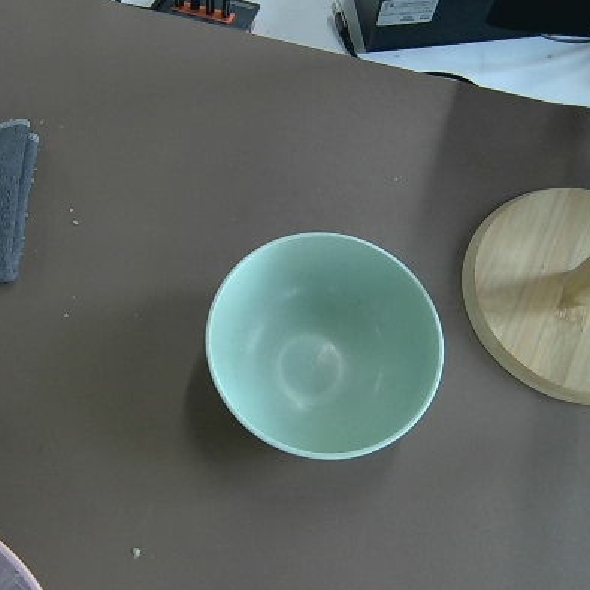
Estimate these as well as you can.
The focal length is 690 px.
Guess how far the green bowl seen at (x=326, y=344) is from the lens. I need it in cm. 43.9 cm
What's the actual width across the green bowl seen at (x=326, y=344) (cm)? 13.3 cm
